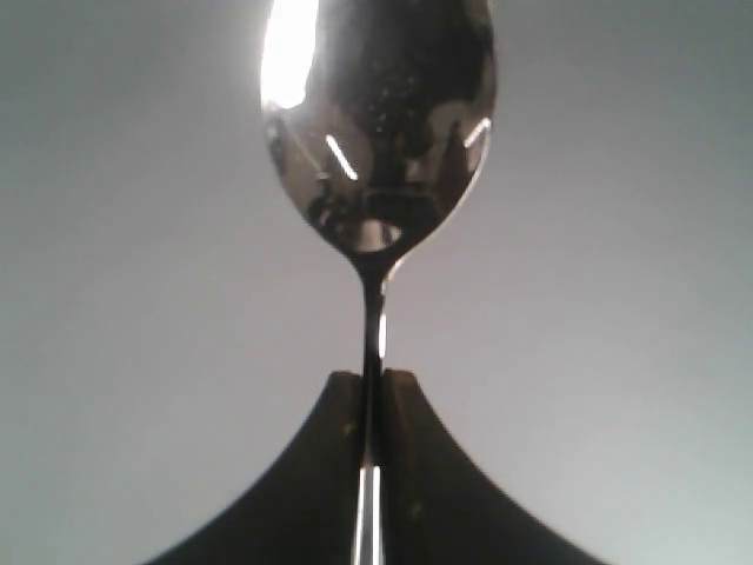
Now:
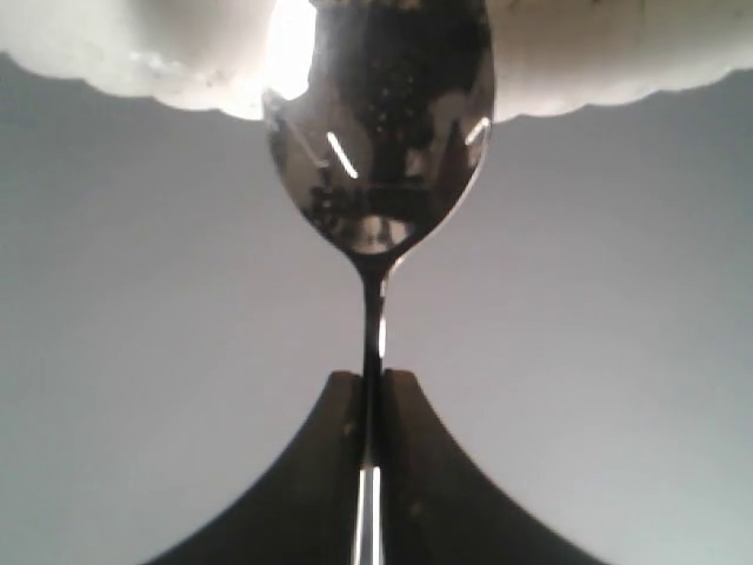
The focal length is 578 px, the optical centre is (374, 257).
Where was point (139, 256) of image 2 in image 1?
[132, 226]
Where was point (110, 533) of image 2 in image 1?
[109, 511]
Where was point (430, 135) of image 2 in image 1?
moved
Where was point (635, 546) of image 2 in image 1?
[645, 515]
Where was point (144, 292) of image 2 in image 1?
[138, 264]
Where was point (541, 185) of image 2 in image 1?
[548, 147]
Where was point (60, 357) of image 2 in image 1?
[53, 332]
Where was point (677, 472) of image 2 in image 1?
[687, 440]
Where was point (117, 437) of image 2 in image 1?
[114, 413]
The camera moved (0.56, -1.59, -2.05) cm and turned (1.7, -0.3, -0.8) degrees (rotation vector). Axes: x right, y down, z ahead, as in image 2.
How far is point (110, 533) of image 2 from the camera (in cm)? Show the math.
In image 1: (109, 511)
Lens distortion: small
Corrected for the turn = (109, 511) rotated by (-1.7, 0.3, 0.8) degrees = (105, 527)
Disparity in y = 527 - 533 = -6 px, too small to triangulate
Depth by eye: about 65.3 cm
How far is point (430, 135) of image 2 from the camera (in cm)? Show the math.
In image 1: it moved, so can't triangulate
Depth by eye: about 10.9 cm
